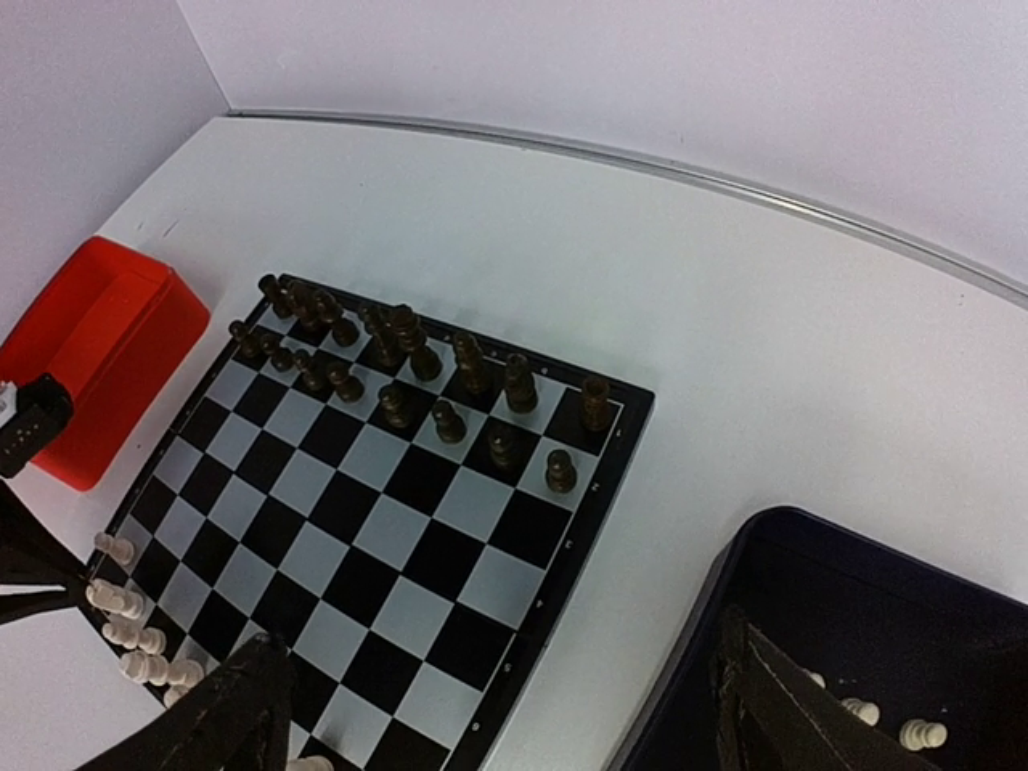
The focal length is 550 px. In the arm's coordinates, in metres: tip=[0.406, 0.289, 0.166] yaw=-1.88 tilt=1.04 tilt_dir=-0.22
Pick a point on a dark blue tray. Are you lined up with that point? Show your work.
Dark blue tray: at (901, 635)
Where the gripper would land, going straight down: (557, 686)
Error right in the picture ≈ 0.177 m
Error up in the picture ≈ -0.002 m
Picture right, in the arm's axes = (cos(yaw), sin(yaw)) = (cos(-1.88), sin(-1.88)) = (-0.304, -0.953)
Picture up, in the arm's axes = (-sin(yaw), cos(yaw)) = (0.953, -0.304)
Move = error right × picture right + error up × picture up = 0.177 × (-0.304, -0.953) + (-0.002) × (0.953, -0.304) = (-0.056, -0.168) m
New position = tip + move = (0.406, 0.289) + (-0.056, -0.168) = (0.350, 0.121) m
Length of the move = √((-0.056)² + (-0.168)²) = 0.177 m
Lined up (within 0.02 m)? 0.177 ≥ 0.02, so no
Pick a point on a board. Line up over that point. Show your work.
Board: at (412, 566)
Where the gripper would land, going straight down: (557, 686)
Error right in the picture ≈ -0.069 m
Error up in the picture ≈ 0.060 m
Picture right, in the arm's axes = (cos(yaw), sin(yaw)) = (cos(-1.88), sin(-1.88)) = (-0.304, -0.953)
Picture up, in the arm's axes = (-sin(yaw), cos(yaw)) = (0.953, -0.304)
Move = error right × picture right + error up × picture up = -0.069 × (-0.304, -0.953) + 0.060 × (0.953, -0.304) = (0.078, 0.048) m
New position = tip + move = (0.406, 0.289) + (0.078, 0.048) = (0.484, 0.337) m
Length of the move = √(0.078² + 0.048²) = 0.092 m
Lined up already (within 0.02 m)? 0.092 ≥ 0.02, so no
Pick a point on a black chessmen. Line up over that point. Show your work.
Black chessmen: at (519, 384)
Where the gripper would land, going straight down: (557, 686)
Error right in the picture ≈ -0.009 m
Error up in the picture ≈ 0.143 m
Picture right, in the arm's axes = (cos(yaw), sin(yaw)) = (cos(-1.88), sin(-1.88)) = (-0.304, -0.953)
Picture up, in the arm's axes = (-sin(yaw), cos(yaw)) = (0.953, -0.304)
Move = error right × picture right + error up × picture up = -0.009 × (-0.304, -0.953) + 0.143 × (0.953, -0.304) = (0.139, -0.035) m
New position = tip + move = (0.406, 0.289) + (0.139, -0.035) = (0.545, 0.254) m
Length of the move = √(0.139² + (-0.035)²) = 0.143 m
Lined up already (within 0.02 m)? 0.143 ≥ 0.02, so no
